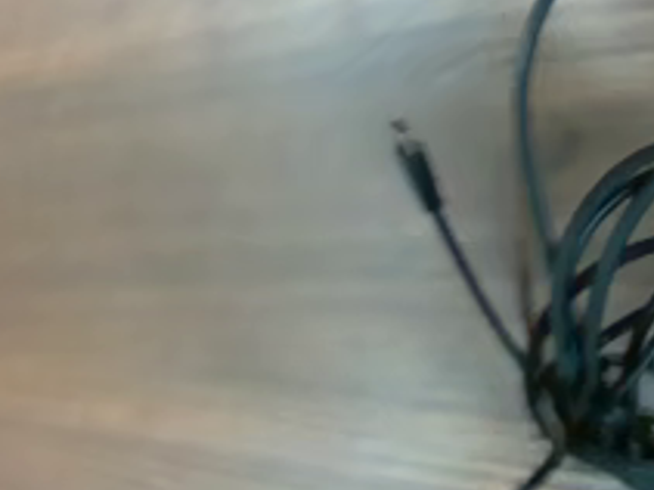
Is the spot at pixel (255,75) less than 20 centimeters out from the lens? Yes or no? no
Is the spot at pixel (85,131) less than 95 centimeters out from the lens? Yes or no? yes
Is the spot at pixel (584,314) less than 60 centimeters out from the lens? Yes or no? yes
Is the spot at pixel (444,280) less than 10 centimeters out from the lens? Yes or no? no
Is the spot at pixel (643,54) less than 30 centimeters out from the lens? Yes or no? yes
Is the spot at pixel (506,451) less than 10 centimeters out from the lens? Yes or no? no
